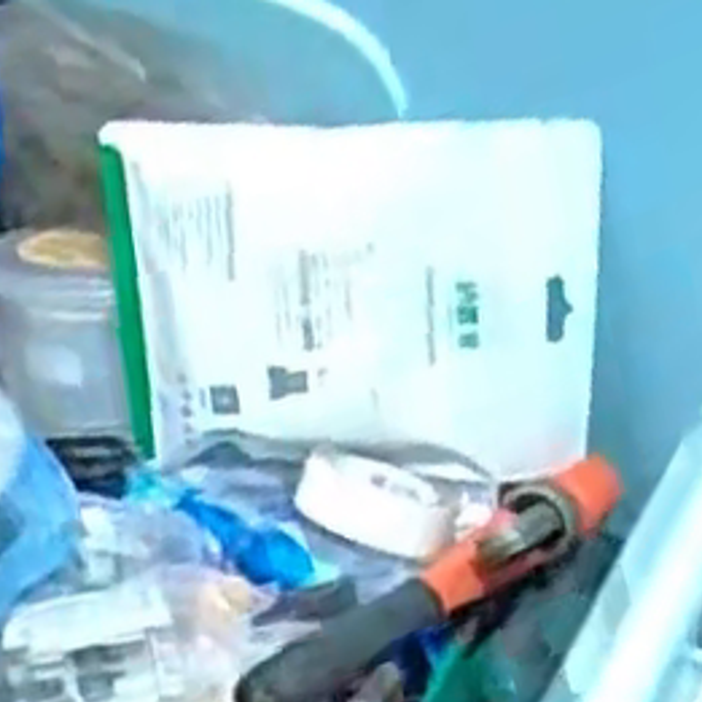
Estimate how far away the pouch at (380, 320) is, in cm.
57.4
